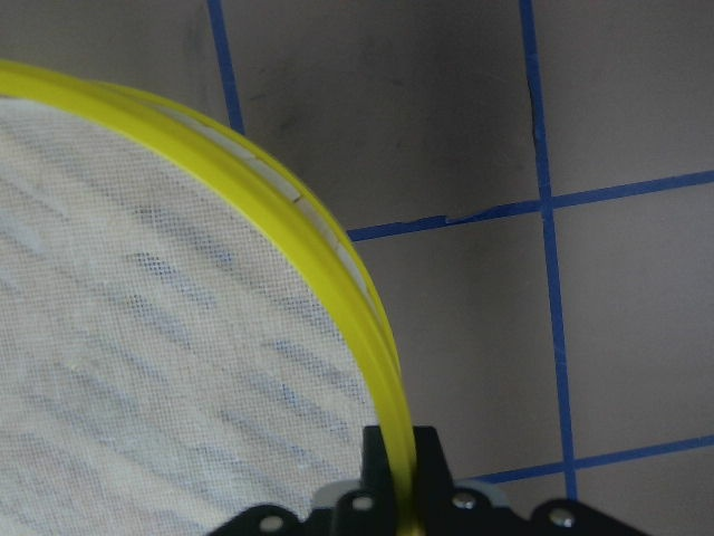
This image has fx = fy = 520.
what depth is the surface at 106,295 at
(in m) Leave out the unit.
0.151
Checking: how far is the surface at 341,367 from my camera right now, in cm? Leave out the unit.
14.5
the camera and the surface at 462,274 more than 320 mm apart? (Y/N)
Y
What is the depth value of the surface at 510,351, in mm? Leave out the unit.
445
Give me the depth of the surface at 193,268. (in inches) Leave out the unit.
5.8
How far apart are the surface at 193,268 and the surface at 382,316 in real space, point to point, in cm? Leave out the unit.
5.5
